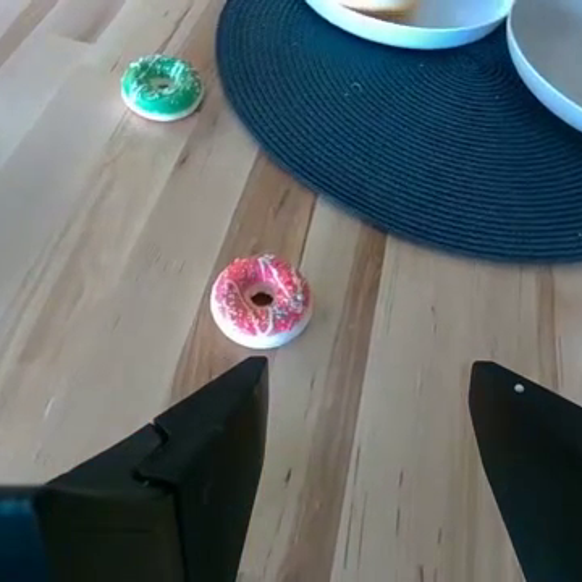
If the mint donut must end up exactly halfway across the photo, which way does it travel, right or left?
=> Right.
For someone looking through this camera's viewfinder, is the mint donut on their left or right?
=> Left.
